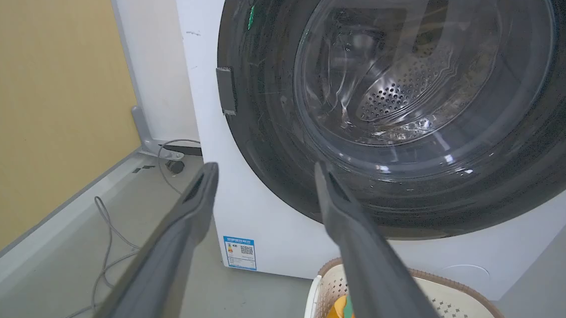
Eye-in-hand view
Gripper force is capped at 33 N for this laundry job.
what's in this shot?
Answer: Two dark gripper fingers in front of a white front-load washer with a dark round door, with a basket on the floor below and a cable to the left.
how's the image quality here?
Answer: Slightly soft and hazy, but usable.
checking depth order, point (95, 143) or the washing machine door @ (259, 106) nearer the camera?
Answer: The washing machine door @ (259, 106).
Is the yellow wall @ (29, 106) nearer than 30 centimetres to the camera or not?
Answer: No.
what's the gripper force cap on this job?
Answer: The cap is 33 N.
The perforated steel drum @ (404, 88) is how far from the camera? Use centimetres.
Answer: 37.1 centimetres.
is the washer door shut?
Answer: Yes, looks shut.
